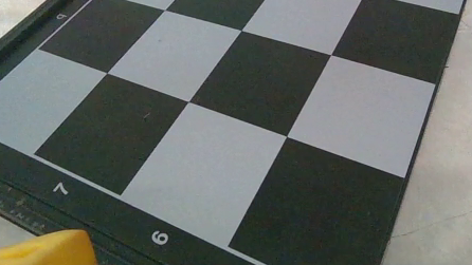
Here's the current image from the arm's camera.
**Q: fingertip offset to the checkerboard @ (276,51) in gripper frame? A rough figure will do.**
1 cm left; 2 cm up; 9 cm forward.

